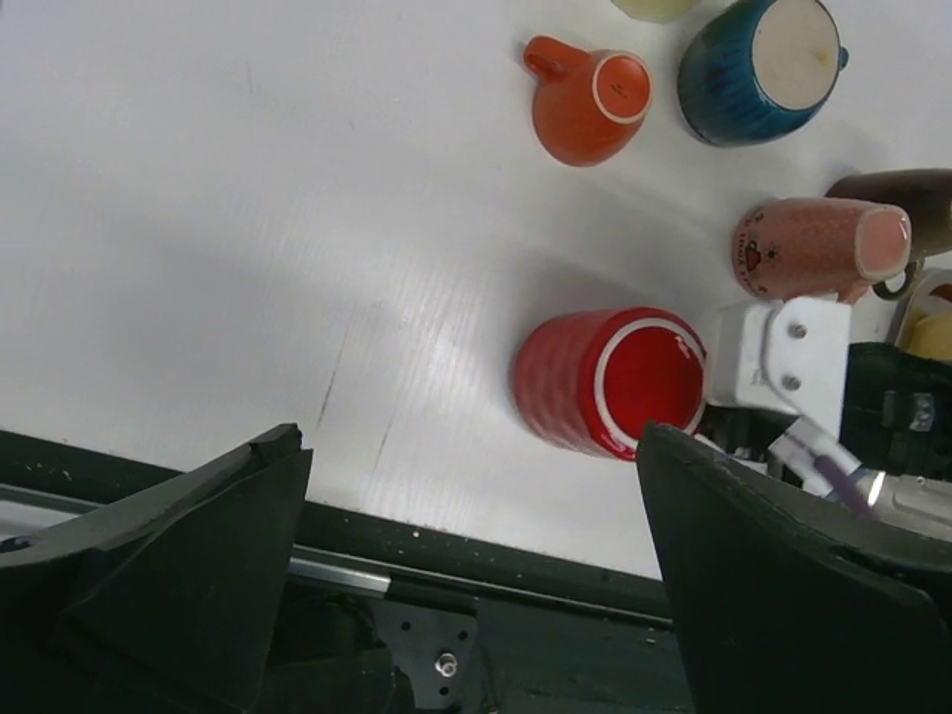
to get centred horizontally in the frame, the brown mug located at (920, 192) needs to go left.
Horizontally, the red mug located at (603, 372) falls on this side of the gripper in the photo: right
To place the orange mug located at (592, 95) at the brown mug located at (920, 192), the robot would have to move it horizontally to the right in the image.
The vertical direction in the picture that takes the orange mug located at (592, 95) to the red mug located at (603, 372) is down.
In this shot, the vertical image direction of the red mug located at (603, 372) with respect to the brown mug located at (920, 192) is down.
